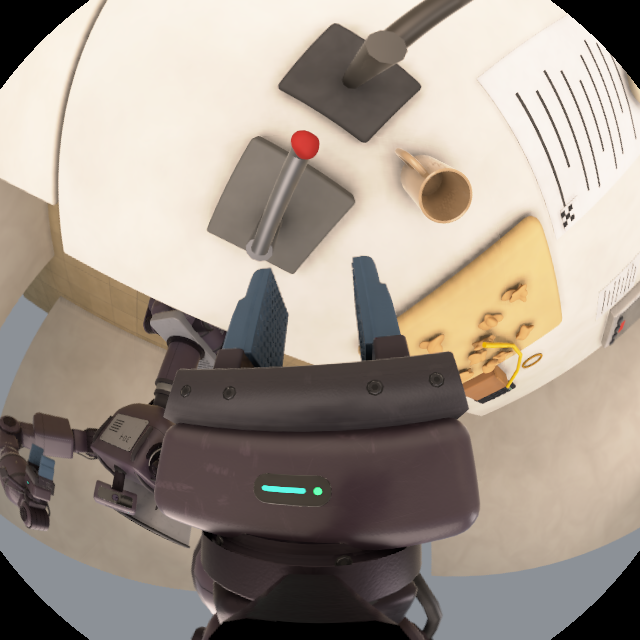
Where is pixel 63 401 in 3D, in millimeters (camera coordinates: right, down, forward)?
(-2295, 729, 1128)

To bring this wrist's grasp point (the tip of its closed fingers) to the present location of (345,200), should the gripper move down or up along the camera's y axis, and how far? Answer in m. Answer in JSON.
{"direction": "up", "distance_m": 0.159}

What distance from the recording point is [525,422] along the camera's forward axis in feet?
5.654

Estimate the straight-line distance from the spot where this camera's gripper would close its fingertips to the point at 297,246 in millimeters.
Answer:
275

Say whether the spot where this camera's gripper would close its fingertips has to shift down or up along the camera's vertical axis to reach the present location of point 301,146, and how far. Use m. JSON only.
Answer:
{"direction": "up", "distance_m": 0.130}

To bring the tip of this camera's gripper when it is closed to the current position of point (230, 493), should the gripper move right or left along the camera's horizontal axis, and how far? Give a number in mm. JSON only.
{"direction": "left", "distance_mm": 21}

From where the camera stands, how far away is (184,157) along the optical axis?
0.275m

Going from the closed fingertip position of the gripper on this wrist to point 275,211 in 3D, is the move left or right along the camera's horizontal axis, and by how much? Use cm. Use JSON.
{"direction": "left", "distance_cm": 4.6}

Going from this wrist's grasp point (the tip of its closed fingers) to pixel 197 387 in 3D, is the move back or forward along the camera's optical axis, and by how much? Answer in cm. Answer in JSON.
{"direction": "back", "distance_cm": 6.1}

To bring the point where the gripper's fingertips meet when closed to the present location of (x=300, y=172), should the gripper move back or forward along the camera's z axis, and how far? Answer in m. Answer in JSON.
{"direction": "forward", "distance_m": 0.074}

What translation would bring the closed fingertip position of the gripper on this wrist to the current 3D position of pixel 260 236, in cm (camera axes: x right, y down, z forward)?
(-6.7, -8.0, 12.8)

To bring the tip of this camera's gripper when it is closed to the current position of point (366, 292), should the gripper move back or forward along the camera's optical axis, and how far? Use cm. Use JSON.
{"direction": "back", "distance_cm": 3.6}

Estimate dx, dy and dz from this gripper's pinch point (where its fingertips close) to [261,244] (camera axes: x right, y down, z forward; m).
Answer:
(-0.068, -0.072, 0.136)

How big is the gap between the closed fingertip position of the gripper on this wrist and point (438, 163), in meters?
0.263

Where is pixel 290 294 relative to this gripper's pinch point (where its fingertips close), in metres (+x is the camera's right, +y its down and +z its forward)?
(-0.063, -0.038, 0.385)

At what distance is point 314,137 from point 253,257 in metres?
0.171

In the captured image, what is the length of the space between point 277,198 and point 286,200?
1.0cm

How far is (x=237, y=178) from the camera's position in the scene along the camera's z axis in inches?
11.30

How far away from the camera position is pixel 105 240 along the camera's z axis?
36.9 centimetres
